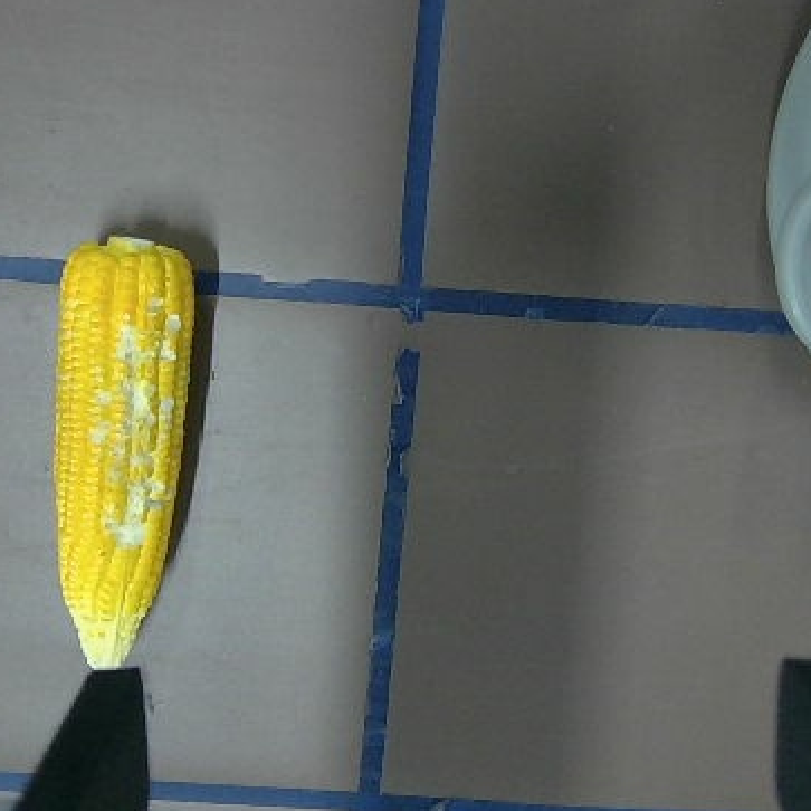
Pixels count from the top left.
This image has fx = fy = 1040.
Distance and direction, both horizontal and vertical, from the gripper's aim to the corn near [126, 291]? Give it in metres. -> Left 0.106 metres, up 0.041 metres
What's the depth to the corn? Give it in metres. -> 0.387 metres
